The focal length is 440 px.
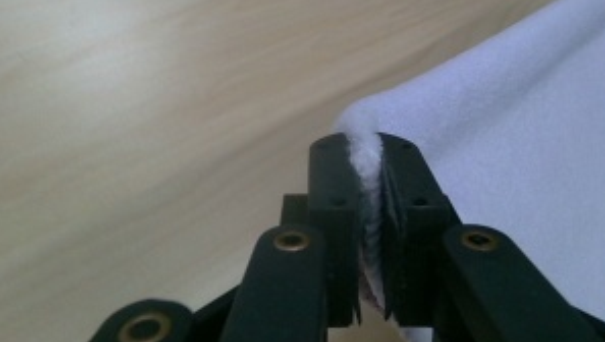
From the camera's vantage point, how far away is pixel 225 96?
0.277m

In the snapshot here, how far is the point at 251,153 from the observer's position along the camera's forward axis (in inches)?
10.00

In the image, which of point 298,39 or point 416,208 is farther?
point 298,39

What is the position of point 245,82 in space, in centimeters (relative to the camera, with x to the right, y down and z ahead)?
(-3.7, -5.9, 29.0)

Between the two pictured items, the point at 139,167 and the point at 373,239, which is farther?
the point at 139,167

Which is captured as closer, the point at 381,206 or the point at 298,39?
the point at 381,206

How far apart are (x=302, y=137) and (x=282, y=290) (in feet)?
0.692

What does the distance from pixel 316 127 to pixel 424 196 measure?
0.205m

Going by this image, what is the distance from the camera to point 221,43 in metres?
0.309

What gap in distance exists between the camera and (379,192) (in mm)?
91

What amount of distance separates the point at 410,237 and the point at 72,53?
0.270 m

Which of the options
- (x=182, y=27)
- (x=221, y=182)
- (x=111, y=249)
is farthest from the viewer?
(x=182, y=27)

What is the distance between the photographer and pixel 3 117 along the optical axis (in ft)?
0.769

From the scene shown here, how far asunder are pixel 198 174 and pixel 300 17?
0.585 feet

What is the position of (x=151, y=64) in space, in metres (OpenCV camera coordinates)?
(-0.096, -0.069, 0.281)

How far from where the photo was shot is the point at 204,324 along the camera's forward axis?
6.6 cm

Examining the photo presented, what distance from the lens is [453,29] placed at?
39.6 centimetres

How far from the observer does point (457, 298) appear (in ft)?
0.212

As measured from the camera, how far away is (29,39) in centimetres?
27.5

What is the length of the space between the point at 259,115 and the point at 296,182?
54 millimetres

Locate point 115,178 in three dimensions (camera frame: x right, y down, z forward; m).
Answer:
(-0.094, 0.003, 0.225)

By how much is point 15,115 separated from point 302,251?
9.10 inches

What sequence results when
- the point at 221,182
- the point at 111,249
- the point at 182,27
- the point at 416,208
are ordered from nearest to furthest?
1. the point at 416,208
2. the point at 111,249
3. the point at 221,182
4. the point at 182,27
